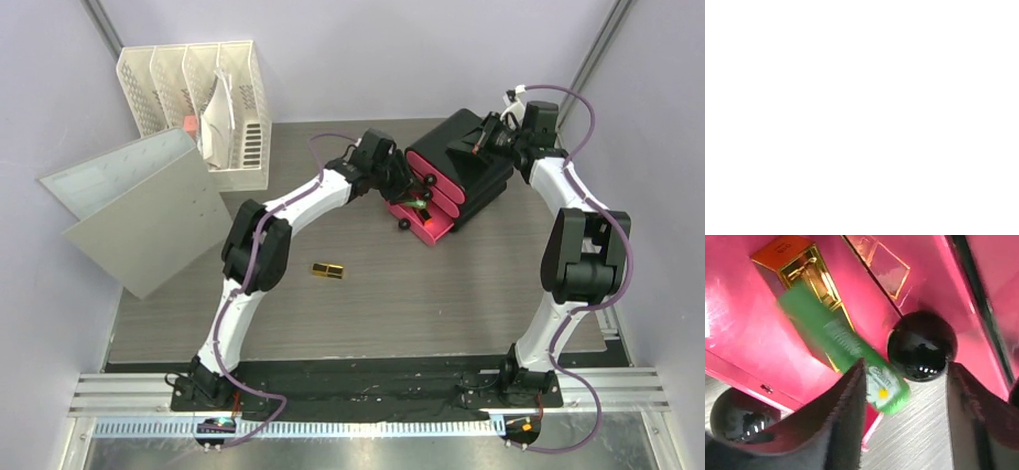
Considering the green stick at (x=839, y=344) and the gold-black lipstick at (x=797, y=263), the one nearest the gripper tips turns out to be the green stick.
